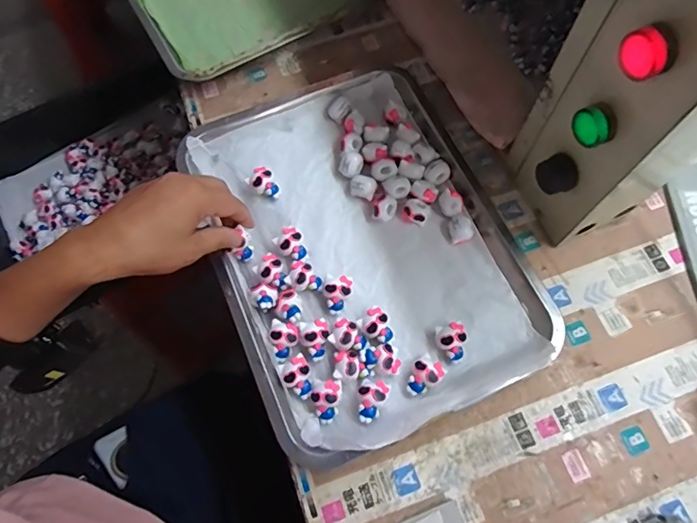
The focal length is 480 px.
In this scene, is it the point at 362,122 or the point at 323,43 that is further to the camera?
the point at 323,43

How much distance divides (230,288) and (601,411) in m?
0.336

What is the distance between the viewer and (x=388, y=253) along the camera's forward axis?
1.495 ft

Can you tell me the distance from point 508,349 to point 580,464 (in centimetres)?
10.7

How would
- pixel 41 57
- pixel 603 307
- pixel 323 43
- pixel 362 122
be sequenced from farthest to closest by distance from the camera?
pixel 41 57 → pixel 323 43 → pixel 362 122 → pixel 603 307

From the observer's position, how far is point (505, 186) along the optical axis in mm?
484

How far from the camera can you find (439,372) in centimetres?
40.0

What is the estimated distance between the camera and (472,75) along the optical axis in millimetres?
514

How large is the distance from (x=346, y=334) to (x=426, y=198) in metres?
0.152

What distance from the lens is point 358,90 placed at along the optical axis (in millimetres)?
512

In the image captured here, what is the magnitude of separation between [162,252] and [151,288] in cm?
78.5

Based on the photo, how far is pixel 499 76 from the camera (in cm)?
50.7

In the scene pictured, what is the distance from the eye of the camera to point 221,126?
0.494m

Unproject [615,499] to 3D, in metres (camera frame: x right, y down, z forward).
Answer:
(0.213, 0.191, 0.384)

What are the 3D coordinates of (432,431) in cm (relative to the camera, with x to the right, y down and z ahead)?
(7.1, 14.3, 40.4)

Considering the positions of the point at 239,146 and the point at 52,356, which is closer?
the point at 52,356

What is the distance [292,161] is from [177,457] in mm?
354

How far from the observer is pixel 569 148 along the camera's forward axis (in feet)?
1.268

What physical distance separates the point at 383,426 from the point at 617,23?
0.322 metres

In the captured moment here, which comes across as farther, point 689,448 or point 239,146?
point 239,146

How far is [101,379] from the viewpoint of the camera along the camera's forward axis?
1.077 m

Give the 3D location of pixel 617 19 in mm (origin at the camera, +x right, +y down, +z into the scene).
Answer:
(164, -148, 293)

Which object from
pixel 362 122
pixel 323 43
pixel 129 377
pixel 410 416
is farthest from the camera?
pixel 129 377
